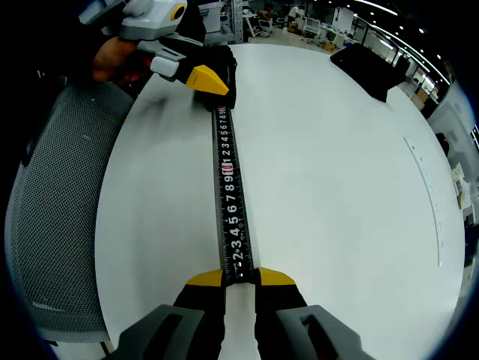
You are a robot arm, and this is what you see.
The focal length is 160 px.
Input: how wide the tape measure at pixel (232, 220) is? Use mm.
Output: The tape measure at pixel (232, 220): about 23 mm.
